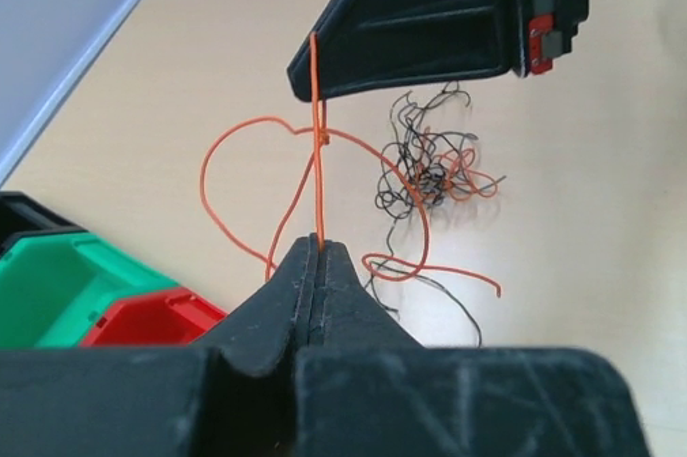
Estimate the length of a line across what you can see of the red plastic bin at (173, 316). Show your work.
Real span ≈ 8.6 cm
Edges: (96, 322), (224, 312)
Span in the image = √((224 - 96)² + (322 - 312)²) = 128 px
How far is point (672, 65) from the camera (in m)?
0.48
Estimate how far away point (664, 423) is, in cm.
31.6
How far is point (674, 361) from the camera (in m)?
0.34
